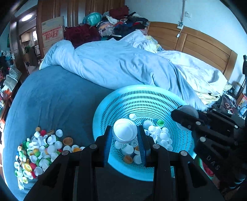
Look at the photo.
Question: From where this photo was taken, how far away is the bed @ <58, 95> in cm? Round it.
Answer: 48

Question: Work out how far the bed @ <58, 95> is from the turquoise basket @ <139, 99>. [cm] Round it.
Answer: 46

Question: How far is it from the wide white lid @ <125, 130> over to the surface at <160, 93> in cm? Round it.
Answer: 32

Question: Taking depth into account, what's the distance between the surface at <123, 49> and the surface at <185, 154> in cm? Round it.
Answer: 101

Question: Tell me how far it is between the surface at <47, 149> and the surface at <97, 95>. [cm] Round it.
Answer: 37

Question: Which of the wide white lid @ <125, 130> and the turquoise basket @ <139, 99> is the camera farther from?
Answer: turquoise basket

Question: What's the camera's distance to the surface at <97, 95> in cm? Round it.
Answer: 50

